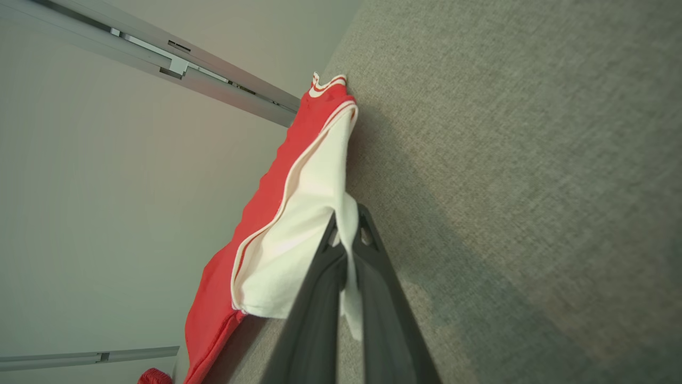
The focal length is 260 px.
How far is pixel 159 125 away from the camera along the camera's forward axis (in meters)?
0.485

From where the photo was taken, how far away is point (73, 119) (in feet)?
1.397

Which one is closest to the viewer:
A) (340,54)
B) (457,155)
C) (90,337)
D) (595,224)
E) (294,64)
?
(595,224)

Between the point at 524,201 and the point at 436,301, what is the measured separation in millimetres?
53

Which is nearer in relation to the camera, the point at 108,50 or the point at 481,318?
the point at 481,318

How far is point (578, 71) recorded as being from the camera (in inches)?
3.58

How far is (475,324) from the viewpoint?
0.097m

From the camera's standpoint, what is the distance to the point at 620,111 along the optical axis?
8.0 centimetres

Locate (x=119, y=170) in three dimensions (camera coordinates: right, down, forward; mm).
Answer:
(-432, -37, 501)

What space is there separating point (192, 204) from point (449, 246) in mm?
626

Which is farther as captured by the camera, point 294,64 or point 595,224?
point 294,64

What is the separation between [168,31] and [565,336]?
57.1 cm

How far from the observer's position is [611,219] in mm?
76

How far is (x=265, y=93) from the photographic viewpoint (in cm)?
53.3

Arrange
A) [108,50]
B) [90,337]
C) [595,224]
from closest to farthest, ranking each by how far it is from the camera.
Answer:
1. [595,224]
2. [108,50]
3. [90,337]

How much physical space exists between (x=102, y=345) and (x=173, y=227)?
50.0 centimetres

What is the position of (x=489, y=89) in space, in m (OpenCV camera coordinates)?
(0.066, -0.045, 0.115)

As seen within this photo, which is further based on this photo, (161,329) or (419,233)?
(161,329)

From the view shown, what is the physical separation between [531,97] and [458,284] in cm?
7.9

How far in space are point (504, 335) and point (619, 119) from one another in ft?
0.264

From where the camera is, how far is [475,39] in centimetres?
12.6

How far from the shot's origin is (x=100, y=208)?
52.6cm

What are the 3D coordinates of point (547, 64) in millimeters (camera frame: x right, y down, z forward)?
(81, -49, 99)
